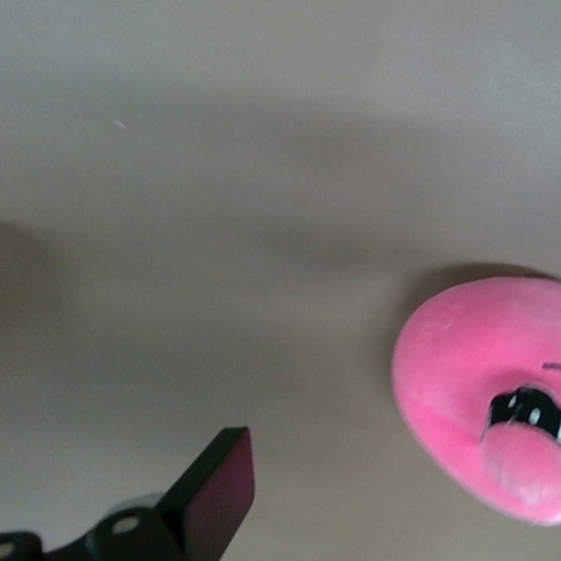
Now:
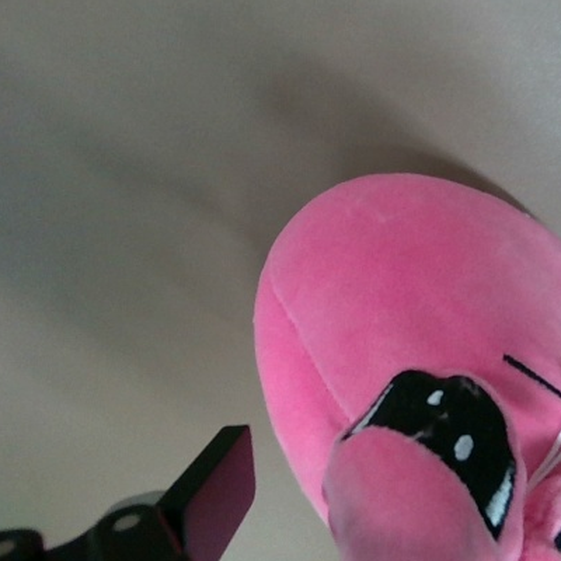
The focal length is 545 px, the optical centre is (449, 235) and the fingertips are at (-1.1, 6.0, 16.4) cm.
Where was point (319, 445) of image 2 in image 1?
[475, 457]
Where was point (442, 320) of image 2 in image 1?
[501, 364]
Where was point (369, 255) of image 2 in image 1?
[449, 350]
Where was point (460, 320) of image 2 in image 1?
[510, 359]
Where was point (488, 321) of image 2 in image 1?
[525, 352]
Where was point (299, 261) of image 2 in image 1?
[414, 372]
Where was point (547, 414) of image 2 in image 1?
out of view
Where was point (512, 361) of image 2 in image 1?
[548, 365]
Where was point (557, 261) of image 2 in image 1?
[551, 296]
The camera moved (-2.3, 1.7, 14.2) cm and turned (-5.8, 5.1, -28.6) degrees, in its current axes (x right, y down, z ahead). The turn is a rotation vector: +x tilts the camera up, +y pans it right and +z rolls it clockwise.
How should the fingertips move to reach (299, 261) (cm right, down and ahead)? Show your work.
Match in image 1: (414, 372)
Lens distortion: small, but the point shifts too little to triangulate reliably
Depth by eye ≈ 19.4 cm
Right of the camera = (x − centre x) × depth / focal length = (299 − 449) × 19.4 / 545 = -5.3 cm
Down from the camera = (y − centre y) × depth / focal length = (261 − 235) × 19.4 / 545 = 0.9 cm
Offset = (right, down, depth) − fingertips = (-5.3, 0.9, 19.4) − (-1.1, 6.0, 16.4) = (-4.2, -5.1, 3.0) cm
Is that point where the fingertips would close? no
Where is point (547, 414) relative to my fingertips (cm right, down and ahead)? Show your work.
Match in image 1: out of view, so can't triangulate
Depth by eye ≈ 16.6 cm
Right of the camera = (x − centre x) × depth / focal length = (547 − 449) × 16.6 / 545 = 3.0 cm
Down from the camera = (y − centre y) × depth / focal length = (414 − 235) × 16.6 / 545 = 5.5 cm
Offset = (right, down, depth) − fingertips = (3.0, 5.5, 16.6) − (-1.1, 6.0, 16.4) = (4.1, -0.5, 0.2) cm
Is that point where the fingertips would close? maybe
